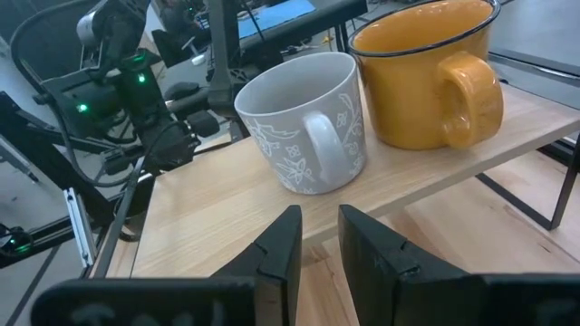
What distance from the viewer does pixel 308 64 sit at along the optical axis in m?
0.267

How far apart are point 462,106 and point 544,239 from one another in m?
0.216

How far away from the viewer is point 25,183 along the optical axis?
3.184 metres

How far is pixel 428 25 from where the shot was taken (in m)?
0.266

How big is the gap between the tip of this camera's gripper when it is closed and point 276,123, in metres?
0.108

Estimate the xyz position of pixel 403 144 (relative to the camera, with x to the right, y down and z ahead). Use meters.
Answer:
(0.101, -0.018, 0.260)

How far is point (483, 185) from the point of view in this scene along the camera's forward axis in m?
0.378

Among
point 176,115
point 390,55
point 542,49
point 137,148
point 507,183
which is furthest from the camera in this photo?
point 542,49

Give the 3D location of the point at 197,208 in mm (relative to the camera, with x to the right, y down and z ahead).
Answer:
(-95, 46, 302)

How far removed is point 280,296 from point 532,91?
308 millimetres

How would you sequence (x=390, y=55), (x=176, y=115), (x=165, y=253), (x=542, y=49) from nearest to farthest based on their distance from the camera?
(x=390, y=55) → (x=165, y=253) → (x=176, y=115) → (x=542, y=49)

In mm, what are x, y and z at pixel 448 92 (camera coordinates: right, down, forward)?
(114, -51, 210)

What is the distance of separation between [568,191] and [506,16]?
3307 millimetres

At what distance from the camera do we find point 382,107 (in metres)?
0.247

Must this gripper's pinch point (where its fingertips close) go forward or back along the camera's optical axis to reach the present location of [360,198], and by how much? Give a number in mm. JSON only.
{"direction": "forward", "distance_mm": 130}

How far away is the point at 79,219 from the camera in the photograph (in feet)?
1.803

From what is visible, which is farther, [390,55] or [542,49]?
[542,49]

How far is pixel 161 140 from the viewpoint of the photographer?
0.402 m

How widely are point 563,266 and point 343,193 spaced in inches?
9.15

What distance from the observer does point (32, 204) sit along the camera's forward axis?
2.799 meters

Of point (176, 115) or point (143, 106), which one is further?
point (176, 115)

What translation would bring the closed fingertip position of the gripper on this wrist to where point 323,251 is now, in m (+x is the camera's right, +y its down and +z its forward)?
(0.034, 0.095, 0.275)

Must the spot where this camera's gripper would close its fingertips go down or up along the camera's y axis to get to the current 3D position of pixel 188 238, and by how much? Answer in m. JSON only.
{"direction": "down", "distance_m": 0.050}

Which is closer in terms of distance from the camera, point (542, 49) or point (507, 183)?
point (507, 183)

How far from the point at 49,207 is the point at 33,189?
650mm

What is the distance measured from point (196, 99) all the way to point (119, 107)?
48.3 cm

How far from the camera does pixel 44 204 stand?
271.9 centimetres
